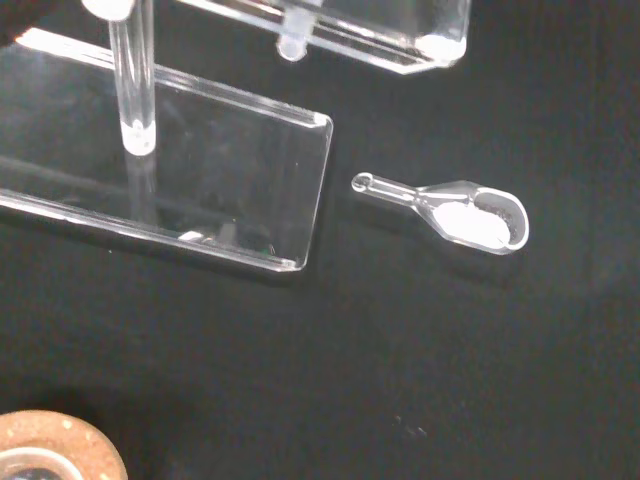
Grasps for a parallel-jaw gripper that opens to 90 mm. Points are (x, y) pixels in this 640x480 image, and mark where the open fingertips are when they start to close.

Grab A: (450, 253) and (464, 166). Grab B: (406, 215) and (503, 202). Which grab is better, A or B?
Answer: A

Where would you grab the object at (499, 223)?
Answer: [[458, 258], [487, 168]]

